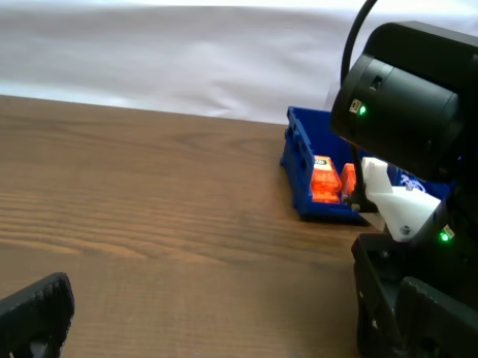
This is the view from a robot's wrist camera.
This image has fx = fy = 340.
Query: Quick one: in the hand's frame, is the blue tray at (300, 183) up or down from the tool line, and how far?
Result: 12.0 cm down
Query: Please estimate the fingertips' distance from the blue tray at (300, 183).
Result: around 32.7 cm
